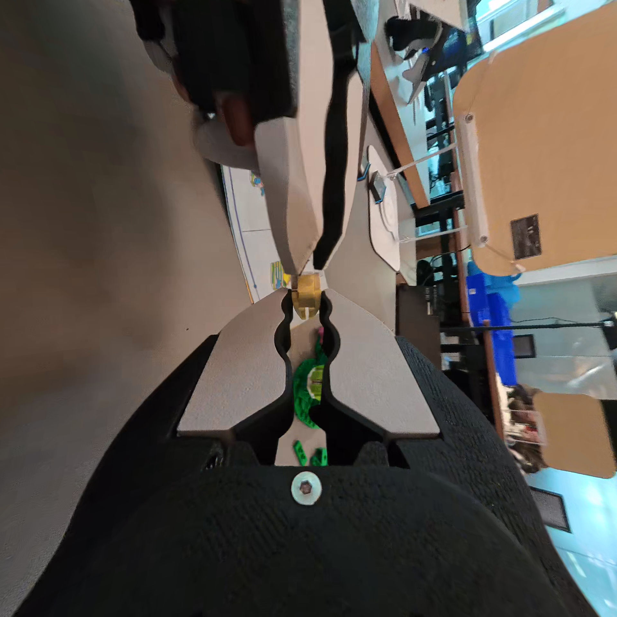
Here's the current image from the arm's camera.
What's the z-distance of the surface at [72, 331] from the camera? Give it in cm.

around 12.4 centimetres

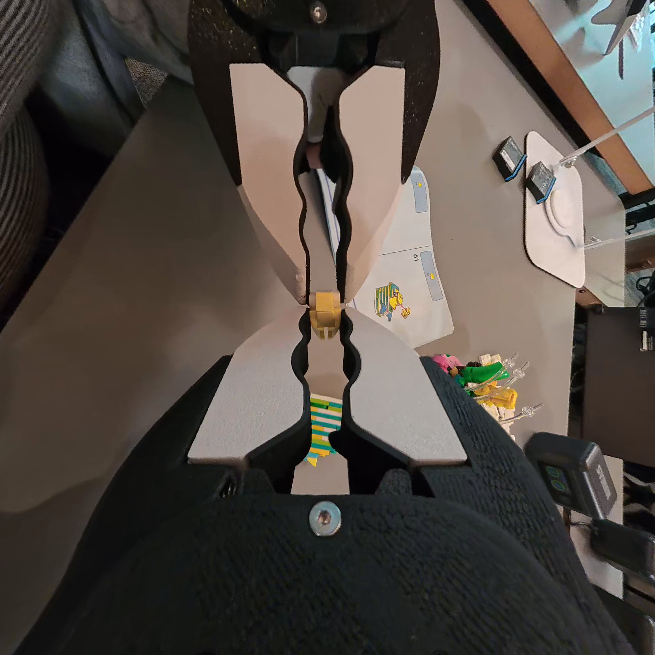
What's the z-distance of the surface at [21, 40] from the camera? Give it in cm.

around 12.2 centimetres

